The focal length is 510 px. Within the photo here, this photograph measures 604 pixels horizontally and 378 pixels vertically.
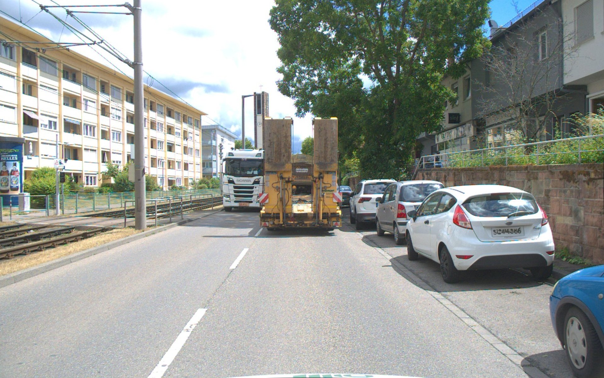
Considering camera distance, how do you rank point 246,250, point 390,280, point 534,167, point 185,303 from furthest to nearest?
point 246,250 > point 534,167 > point 390,280 > point 185,303

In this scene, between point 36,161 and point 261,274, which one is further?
point 36,161

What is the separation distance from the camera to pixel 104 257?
10.8 metres

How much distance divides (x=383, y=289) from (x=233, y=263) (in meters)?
3.50

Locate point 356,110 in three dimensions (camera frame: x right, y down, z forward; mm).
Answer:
(2645, -3873, 27264)

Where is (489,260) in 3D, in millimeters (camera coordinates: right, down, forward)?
(2696, 1043, 7514)

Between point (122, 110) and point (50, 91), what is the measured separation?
15139 millimetres

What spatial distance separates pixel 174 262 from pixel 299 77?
2437 cm

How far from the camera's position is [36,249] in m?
13.3

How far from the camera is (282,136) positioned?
50.0ft

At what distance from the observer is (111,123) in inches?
2430

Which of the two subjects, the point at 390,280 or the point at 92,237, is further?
the point at 92,237

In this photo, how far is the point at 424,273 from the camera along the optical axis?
9059mm

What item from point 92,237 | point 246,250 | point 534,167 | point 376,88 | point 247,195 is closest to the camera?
point 534,167

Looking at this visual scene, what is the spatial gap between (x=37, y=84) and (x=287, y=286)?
158 ft

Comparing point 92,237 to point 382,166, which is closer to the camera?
point 92,237

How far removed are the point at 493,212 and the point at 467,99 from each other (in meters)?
20.8

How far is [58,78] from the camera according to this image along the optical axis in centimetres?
5115

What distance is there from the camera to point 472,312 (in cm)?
628

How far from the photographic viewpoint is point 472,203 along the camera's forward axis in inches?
308

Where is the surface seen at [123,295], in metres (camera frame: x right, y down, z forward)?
(-2.59, 1.47, 7.18)

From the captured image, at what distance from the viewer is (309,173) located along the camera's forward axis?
2645cm

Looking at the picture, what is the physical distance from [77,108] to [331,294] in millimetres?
54975
